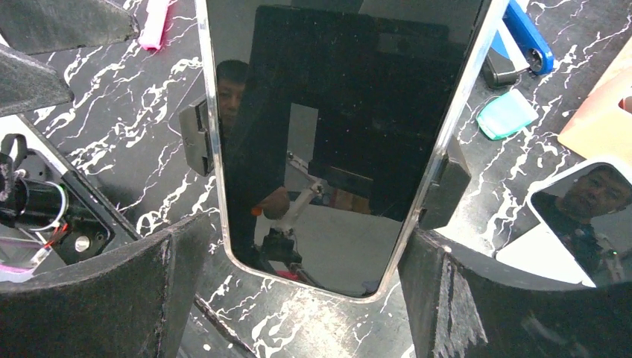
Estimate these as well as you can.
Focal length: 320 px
1. Need to know the nearer one: the surface at (176, 242) or the surface at (124, 306).
the surface at (124, 306)
2. Need to know the nearer one: the surface at (466, 211) or the surface at (455, 16).
the surface at (455, 16)
3. Need to know the nearer one: the surface at (436, 114) or the surface at (194, 260).
the surface at (436, 114)
4. Is the gap between the camera and the surface at (272, 122) smaller than 20 cm? Reply YES or NO.
YES
